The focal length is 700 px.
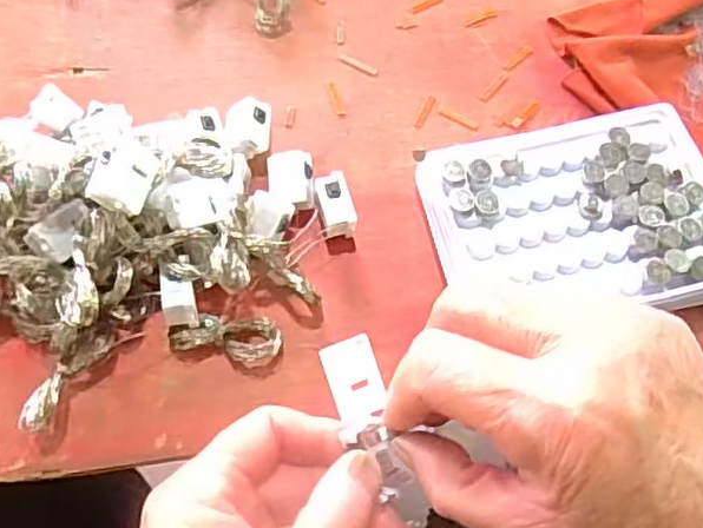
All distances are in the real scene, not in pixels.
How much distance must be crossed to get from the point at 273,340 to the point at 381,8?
20.4 cm

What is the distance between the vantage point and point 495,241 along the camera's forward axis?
1.009ft

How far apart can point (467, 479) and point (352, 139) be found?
0.188 m

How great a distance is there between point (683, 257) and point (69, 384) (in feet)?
0.876

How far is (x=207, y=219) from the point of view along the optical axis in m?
0.295

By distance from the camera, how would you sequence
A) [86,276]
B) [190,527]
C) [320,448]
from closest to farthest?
[190,527], [320,448], [86,276]

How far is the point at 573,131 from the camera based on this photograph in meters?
0.329

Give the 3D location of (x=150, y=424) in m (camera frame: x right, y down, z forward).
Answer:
(-0.082, 0.065, 0.296)

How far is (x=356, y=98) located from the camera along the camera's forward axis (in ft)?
1.196

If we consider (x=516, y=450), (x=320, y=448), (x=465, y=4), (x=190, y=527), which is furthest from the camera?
(x=465, y=4)

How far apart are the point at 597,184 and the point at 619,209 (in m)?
0.015

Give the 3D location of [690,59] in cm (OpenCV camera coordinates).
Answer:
(19.3, -11.6, 38.3)

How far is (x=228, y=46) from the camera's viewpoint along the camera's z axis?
376mm

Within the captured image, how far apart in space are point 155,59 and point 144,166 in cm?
11.4

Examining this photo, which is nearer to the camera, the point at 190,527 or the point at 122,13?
the point at 190,527

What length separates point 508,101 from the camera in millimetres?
368

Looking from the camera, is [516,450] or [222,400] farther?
[222,400]

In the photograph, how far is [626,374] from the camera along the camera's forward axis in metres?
0.194

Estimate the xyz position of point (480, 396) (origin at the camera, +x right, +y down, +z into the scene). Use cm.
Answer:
(3.6, 3.6, 19.5)

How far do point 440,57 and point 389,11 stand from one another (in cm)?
4.2

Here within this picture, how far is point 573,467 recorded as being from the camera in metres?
0.186

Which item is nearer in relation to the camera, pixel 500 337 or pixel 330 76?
pixel 500 337

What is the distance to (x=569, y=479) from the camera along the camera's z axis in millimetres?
187
